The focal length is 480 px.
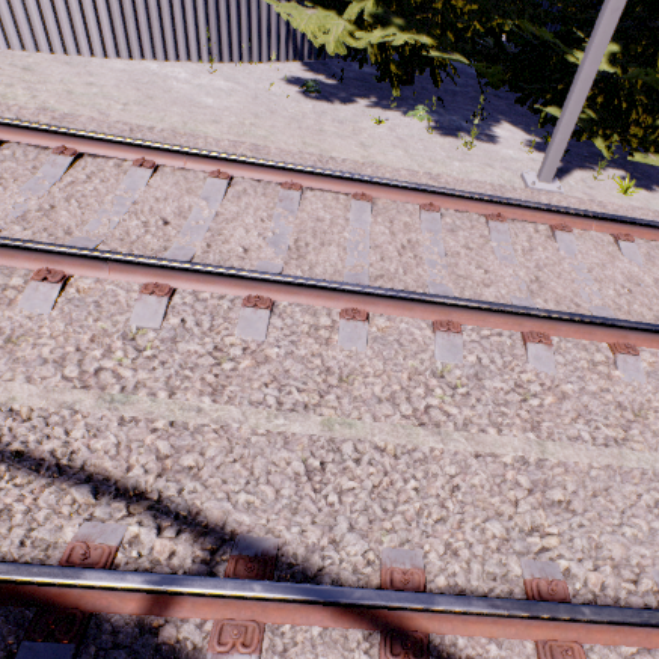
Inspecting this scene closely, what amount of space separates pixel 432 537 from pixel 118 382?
232cm

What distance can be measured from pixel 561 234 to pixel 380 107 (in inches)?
179

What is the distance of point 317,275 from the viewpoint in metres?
4.43

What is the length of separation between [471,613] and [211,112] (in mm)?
7398

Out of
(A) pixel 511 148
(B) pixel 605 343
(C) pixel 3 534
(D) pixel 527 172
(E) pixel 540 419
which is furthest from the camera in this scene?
(A) pixel 511 148

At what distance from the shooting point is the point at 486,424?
337cm

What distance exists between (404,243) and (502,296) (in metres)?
1.16

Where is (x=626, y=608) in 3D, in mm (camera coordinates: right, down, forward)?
(1457, 1365, 2084)

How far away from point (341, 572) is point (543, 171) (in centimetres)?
628

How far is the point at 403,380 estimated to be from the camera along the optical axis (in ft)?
11.8

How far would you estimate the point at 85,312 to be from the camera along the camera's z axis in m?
3.81

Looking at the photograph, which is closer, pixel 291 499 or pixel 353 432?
pixel 291 499

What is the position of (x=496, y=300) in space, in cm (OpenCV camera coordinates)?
(156, -25, 438)

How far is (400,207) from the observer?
5.59 m

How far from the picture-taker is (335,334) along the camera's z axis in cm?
384

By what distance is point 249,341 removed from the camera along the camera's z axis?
147 inches

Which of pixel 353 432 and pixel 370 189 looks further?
pixel 370 189

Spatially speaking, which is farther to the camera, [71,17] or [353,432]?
[71,17]

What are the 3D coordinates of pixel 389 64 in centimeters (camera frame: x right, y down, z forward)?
(105, -430, 842)

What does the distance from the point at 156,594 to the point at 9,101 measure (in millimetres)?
7062

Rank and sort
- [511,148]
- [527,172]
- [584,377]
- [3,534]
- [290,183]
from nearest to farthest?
1. [3,534]
2. [584,377]
3. [290,183]
4. [527,172]
5. [511,148]

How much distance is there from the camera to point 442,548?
2505 mm

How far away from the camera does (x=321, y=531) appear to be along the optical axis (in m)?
2.55
